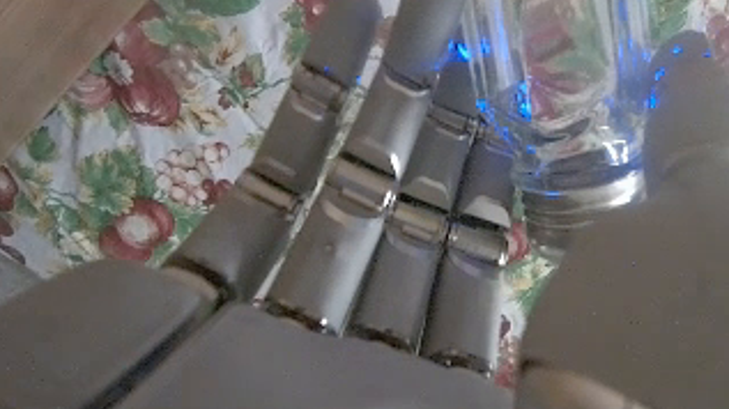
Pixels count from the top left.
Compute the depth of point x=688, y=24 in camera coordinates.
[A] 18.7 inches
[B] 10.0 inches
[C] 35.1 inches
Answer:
A
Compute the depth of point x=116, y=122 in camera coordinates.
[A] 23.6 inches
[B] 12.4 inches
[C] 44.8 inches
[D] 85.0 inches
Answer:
A
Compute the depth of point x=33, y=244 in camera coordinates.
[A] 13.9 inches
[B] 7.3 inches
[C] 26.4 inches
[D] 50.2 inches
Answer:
C
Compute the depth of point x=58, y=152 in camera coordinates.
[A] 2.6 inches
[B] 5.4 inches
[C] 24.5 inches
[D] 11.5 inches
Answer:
C
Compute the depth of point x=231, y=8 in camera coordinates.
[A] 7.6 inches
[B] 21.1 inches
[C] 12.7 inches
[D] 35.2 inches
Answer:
B
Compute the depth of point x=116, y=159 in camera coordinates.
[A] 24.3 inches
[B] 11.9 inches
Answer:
A
